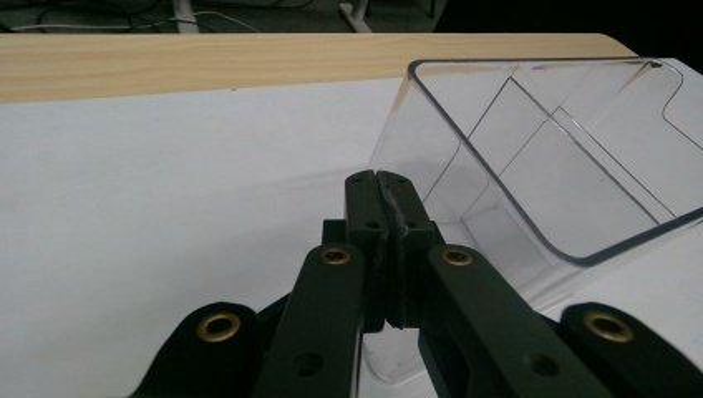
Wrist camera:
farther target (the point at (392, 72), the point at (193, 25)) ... The point at (193, 25).
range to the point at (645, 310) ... 20 centimetres.
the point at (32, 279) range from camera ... 13 centimetres.
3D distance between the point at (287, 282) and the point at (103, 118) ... 13 centimetres.
